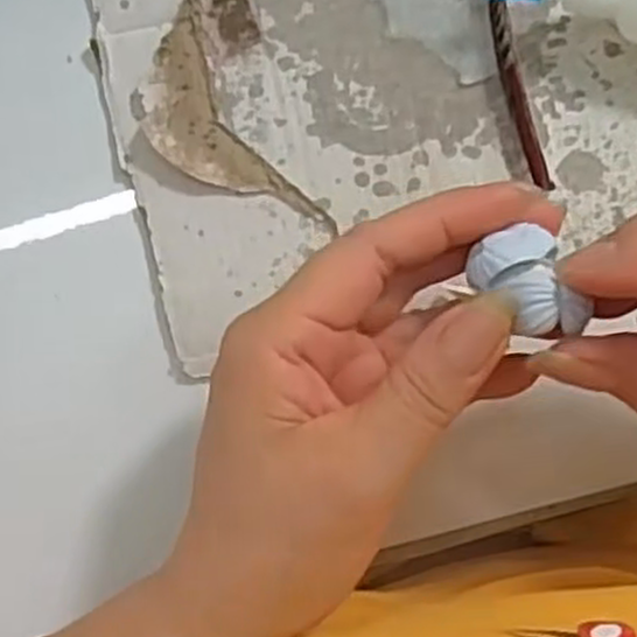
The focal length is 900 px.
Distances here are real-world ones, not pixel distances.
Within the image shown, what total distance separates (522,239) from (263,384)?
0.075 metres

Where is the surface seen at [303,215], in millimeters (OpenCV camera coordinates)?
(-5, -34, 294)

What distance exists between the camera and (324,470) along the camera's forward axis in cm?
21.3

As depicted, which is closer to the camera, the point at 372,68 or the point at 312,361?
the point at 312,361

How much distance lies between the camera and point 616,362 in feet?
0.718

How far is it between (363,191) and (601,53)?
0.291 feet

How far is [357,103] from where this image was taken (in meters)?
0.290

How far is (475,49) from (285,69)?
0.061 meters

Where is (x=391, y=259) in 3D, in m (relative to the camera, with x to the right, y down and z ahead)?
(0.018, -0.015, 0.229)

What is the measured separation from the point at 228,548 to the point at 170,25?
17.0cm

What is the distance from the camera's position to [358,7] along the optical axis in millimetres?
289

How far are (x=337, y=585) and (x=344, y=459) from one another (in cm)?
3.4

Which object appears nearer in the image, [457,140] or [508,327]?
[508,327]

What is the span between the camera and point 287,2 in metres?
0.289

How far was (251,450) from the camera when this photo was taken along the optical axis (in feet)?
0.727

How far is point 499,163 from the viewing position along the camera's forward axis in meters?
0.289

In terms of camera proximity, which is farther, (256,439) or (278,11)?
(278,11)

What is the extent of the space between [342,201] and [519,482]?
111 millimetres

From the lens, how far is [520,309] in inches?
8.73

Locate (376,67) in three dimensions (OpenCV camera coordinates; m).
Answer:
(0.019, -0.081, 0.290)

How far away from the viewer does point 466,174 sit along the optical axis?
0.290 m
